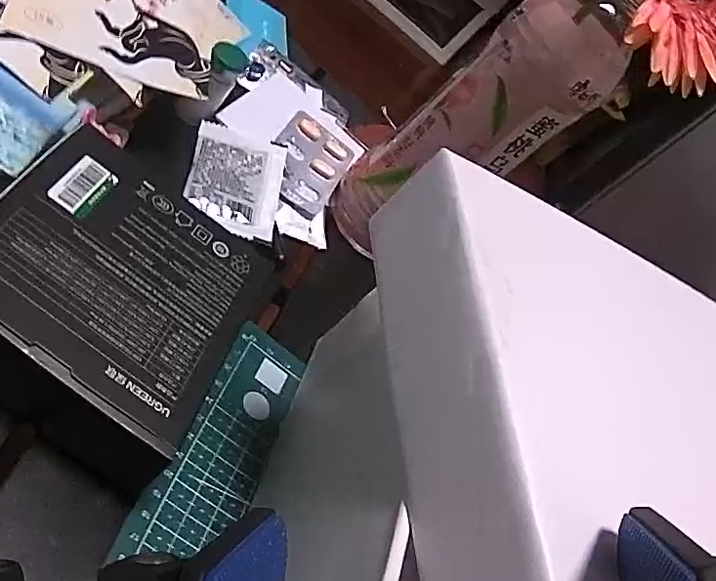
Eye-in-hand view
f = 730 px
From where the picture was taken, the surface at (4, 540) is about 207 mm away.
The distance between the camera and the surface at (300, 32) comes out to 1560 mm.
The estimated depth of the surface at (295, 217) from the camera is 384 mm.
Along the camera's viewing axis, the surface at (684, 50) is 278 mm out.
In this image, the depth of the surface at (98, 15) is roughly 309 mm.
